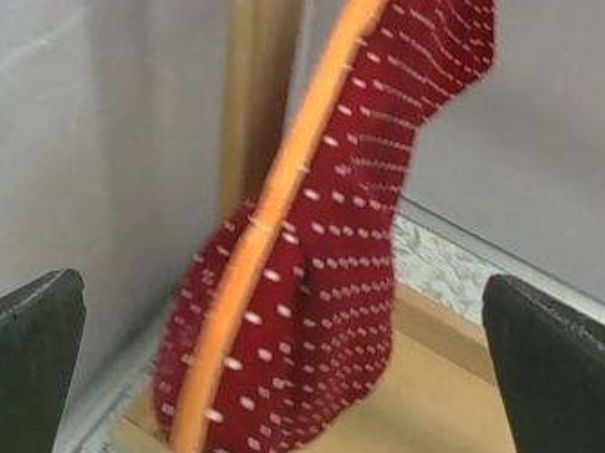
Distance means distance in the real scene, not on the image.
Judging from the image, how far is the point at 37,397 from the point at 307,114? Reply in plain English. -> Measured in 3D, the distance from the point at 37,397 to the point at 307,114 is 0.105 m.
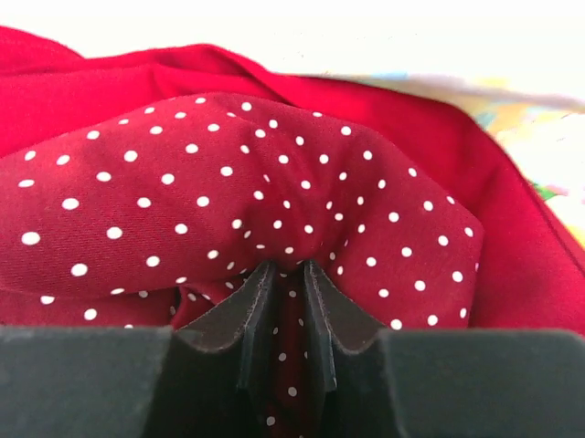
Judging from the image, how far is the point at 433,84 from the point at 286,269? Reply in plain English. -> Measured in 3D, the distance from the point at 433,84 to the point at 286,269 is 0.100 m.
